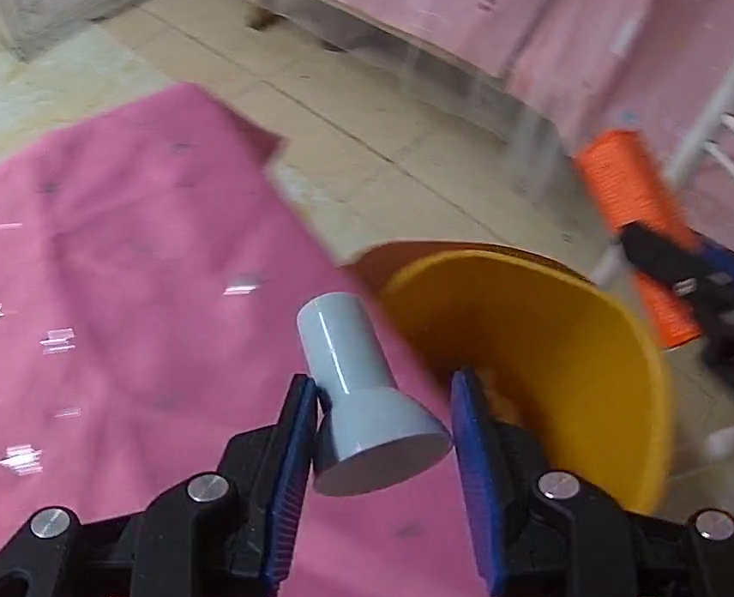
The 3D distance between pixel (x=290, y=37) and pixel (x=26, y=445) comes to 1.68 m.
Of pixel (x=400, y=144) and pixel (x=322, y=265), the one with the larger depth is pixel (x=400, y=144).
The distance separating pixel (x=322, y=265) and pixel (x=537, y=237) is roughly 1.10 m.
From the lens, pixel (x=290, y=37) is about 1.58 m away.
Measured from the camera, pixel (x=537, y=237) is 1.24 m away.
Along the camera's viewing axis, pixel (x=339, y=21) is 1.42 m out.
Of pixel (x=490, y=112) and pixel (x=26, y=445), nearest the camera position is pixel (x=26, y=445).
